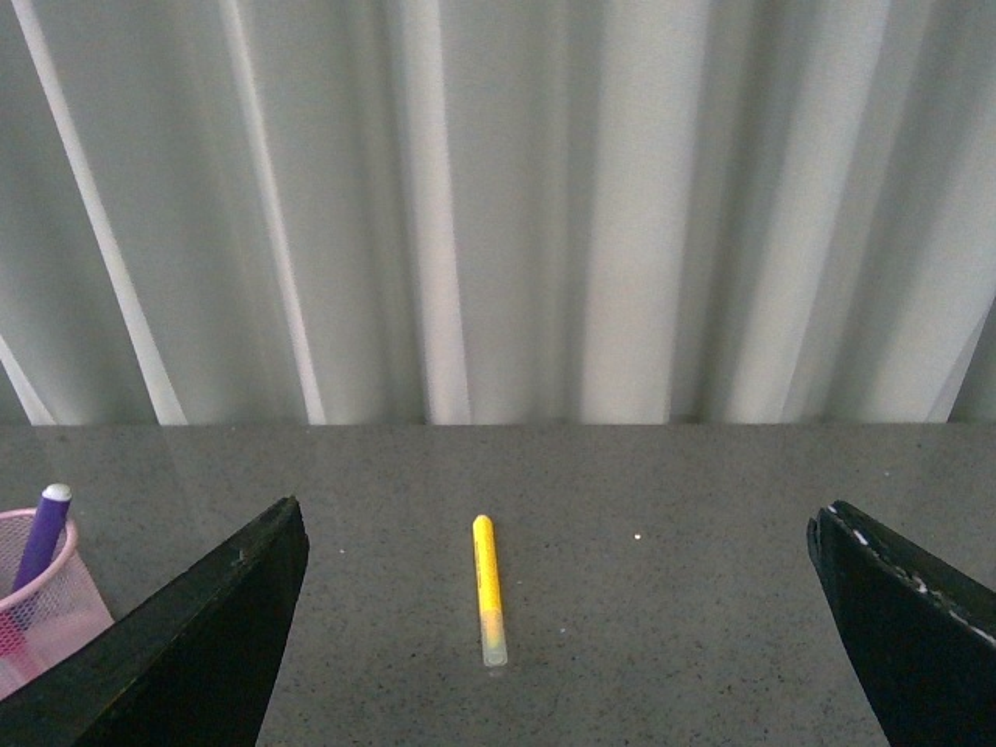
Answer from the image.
Horizontally speaking, is the yellow marker at pixel (x=487, y=592) right of the tool tip? (yes/no) no
The purple pen at pixel (x=45, y=533): still ahead of the fingertips after they advance 5 in in the direction they face? (yes/no) yes
What planar nudge makes the fingers point straight at the purple pen at pixel (x=45, y=533) in inches? left: 10.8 in / down: 7.4 in
What forward distance along the gripper's axis separates the fingertips from the yellow marker at pixel (x=487, y=592) in inches? 9.2 in
